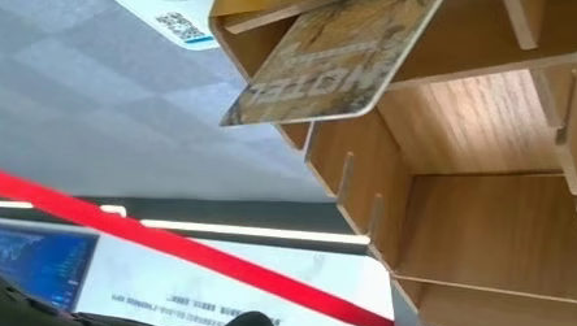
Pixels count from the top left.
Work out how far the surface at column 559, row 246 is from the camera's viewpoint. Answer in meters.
0.206 meters.

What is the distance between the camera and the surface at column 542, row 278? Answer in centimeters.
20.5 centimeters.

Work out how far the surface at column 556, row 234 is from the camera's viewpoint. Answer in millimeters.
209 millimeters.

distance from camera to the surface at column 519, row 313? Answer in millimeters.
227 millimeters.

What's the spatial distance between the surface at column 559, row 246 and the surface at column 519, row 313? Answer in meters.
0.039 meters.

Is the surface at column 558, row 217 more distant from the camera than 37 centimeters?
No.

